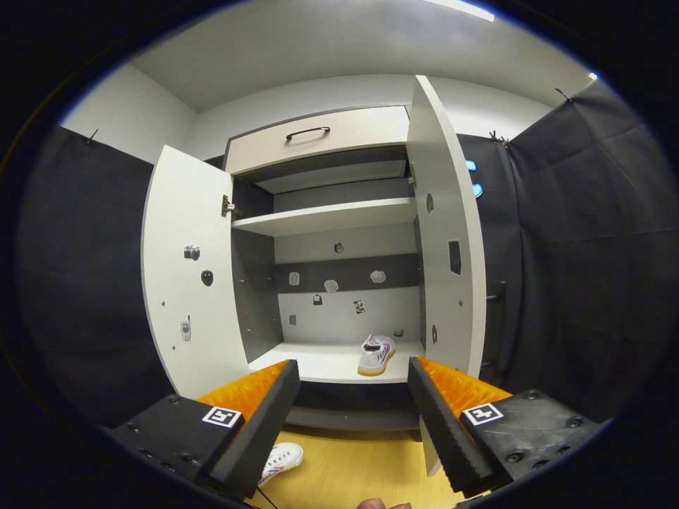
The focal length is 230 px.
Prompt: So how far away from us is the point at (339, 341) in this picture, in centimetres? Roughly is fine.
Response: 74

Prompt: Looking at this photo, is the point at (431, 142) farther from the camera than the point at (510, 131)? True or false?
Response: false

Prompt: Tell me the distance from the viewpoint to the point at (188, 276). [centimetres] Roughly is fine.
Response: 38

Prompt: what is distance between the point at (339, 341) and the point at (510, 131)
[centimetres] Roughly is fine.
Response: 165

Prompt: Of the two, the point at (380, 376) and the point at (252, 142), which is closest to the camera?
Response: point at (380, 376)

Prompt: What's the straight distance from the point at (188, 276) over to the point at (252, 142), in centimetres? Roughly is fine.
Response: 44

Prompt: Where along the depth axis is the point at (306, 251), counting from the camera, in centimetres? Roughly is fine.
Response: 80

Prompt: How much distance lies between the point at (380, 376) and the point at (306, 251), point to point, in centimetres? Roughly is fine.
Response: 53

